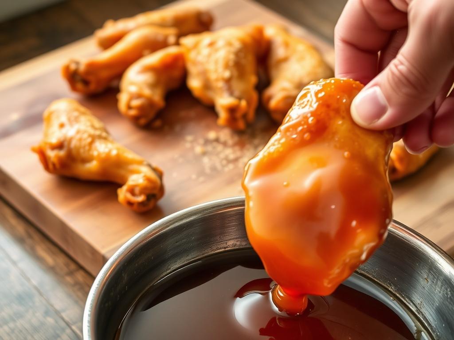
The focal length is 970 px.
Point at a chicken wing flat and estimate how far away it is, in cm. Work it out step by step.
Location: (319, 192)
Edges: (290, 307), (337, 80)
Apparent size = √((337 - 290)² + (307 - 80)²) = 232 px
Real size ≈ 9.5 cm
Distance from the camera = focal length · real size / apparent size = 970 · 9.5 / 232 = 39.7 cm
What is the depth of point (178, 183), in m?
0.580
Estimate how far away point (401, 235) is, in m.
0.462
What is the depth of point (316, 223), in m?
0.392
